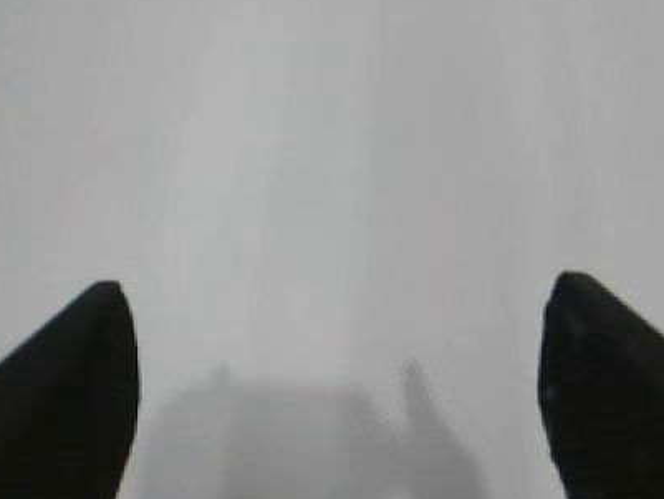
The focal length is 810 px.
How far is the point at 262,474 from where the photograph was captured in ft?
0.89

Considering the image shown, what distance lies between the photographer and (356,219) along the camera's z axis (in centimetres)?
31.7

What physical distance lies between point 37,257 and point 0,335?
31 millimetres

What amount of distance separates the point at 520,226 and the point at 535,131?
48 millimetres

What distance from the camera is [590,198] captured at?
0.32 metres

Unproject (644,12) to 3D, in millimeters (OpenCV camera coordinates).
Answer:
(148, -112, 374)

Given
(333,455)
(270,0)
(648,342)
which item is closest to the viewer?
(648,342)

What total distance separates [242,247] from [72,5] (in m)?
0.15

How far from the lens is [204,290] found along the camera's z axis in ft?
0.99

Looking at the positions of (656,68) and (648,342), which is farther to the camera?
(656,68)

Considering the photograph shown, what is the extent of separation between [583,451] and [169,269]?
222 millimetres

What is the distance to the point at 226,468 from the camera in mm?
271

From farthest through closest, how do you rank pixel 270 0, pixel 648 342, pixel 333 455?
pixel 270 0 > pixel 333 455 > pixel 648 342

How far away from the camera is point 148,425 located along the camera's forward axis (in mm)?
278

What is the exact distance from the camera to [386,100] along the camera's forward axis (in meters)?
0.35

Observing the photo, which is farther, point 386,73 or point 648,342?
point 386,73

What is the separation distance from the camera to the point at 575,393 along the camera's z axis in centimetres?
10.7

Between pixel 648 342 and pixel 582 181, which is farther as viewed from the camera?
pixel 582 181

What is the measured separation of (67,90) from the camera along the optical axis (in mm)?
349

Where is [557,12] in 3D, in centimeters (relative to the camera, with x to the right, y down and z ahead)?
(10.7, -11.2, 37.4)

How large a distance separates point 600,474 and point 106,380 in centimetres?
6.3

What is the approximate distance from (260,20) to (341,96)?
0.06 meters

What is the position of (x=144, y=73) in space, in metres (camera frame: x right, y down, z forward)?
(-0.082, -0.077, 0.354)
